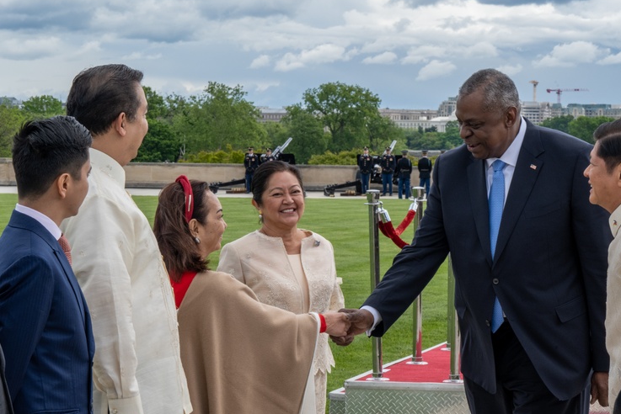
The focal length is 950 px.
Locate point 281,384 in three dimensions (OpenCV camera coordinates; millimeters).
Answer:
(-134, 838, 4437)

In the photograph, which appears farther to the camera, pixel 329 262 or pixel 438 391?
pixel 438 391

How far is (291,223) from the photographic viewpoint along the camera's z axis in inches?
198

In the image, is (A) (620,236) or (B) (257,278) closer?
(A) (620,236)

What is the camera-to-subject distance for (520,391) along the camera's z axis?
4.12 metres

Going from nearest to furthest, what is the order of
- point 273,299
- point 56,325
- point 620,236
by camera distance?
point 56,325 → point 620,236 → point 273,299

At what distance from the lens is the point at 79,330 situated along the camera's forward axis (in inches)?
121

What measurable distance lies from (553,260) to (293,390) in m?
1.36

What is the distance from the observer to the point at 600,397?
4.14m

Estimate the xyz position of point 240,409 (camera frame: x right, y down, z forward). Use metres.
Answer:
(-0.32, 0.93, 4.34)

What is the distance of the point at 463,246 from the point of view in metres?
4.26

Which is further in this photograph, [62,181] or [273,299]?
[273,299]

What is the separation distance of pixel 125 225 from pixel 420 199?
365 centimetres

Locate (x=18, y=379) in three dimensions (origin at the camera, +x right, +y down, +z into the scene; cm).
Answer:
(-90, 53, 293)

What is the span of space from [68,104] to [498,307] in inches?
78.9

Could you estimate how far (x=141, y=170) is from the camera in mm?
44644

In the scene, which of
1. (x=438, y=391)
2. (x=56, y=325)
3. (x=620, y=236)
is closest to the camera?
(x=56, y=325)

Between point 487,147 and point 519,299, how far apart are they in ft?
2.26

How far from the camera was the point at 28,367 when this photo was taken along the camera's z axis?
2.98m

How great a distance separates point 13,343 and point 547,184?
234 cm

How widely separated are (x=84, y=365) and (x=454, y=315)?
13.2ft

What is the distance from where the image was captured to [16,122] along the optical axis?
243 ft

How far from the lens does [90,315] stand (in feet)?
10.5
